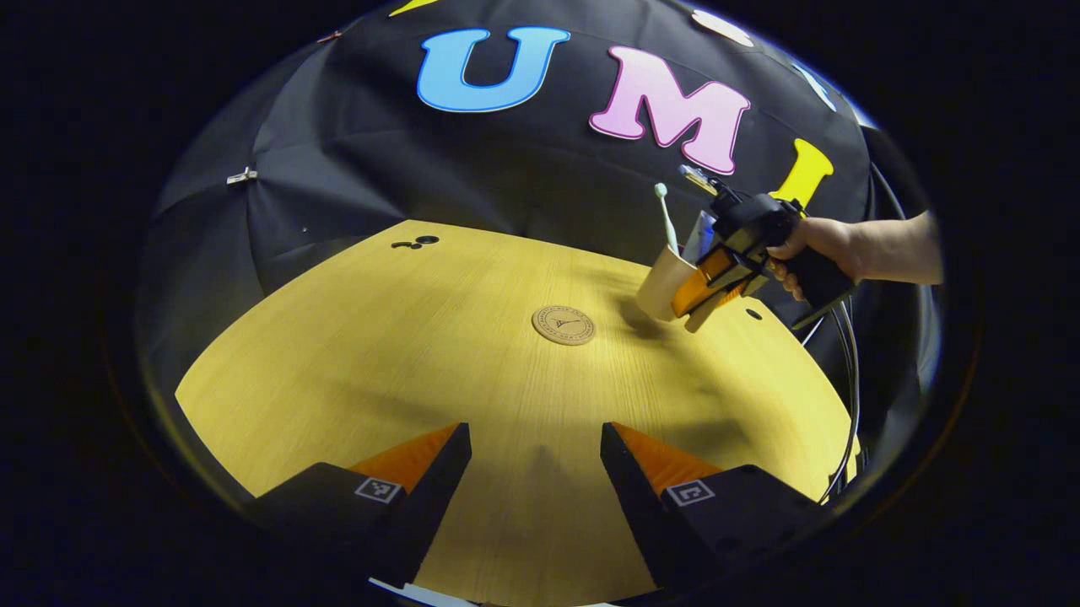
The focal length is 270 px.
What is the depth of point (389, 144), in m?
0.441
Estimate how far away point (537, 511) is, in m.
0.149
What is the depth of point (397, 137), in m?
0.433
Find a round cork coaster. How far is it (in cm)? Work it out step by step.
Location: (563, 324)
Opposite edges: (533, 316), (594, 334)
Size in pixels = sqrt((594 - 533)^2 + (334 - 316)^2) = 64 px
True size: about 9.1 cm
Depth = focal length * true size / size in pixels = 270 * 9.1 / 64 = 38.4 cm
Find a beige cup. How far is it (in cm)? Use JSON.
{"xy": [662, 282], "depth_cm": 33.7}
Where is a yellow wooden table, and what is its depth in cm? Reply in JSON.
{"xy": [405, 362], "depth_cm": 25.6}
